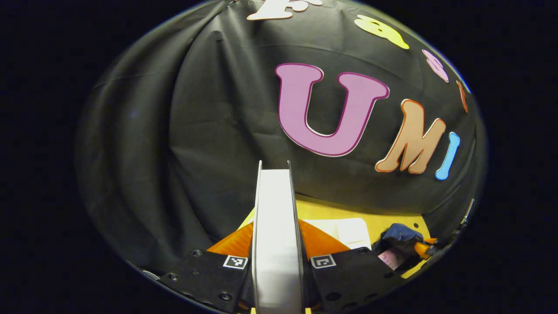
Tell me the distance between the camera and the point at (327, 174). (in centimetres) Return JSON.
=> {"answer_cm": 43.2}
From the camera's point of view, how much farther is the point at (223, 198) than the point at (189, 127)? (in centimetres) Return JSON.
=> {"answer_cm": 15.5}
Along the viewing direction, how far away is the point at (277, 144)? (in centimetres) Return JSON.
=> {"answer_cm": 43.2}
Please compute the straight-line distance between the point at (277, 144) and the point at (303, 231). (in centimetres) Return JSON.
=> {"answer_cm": 35.1}
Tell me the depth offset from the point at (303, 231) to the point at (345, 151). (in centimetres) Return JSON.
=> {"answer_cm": 25.7}
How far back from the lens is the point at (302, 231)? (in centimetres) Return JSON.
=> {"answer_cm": 10.6}
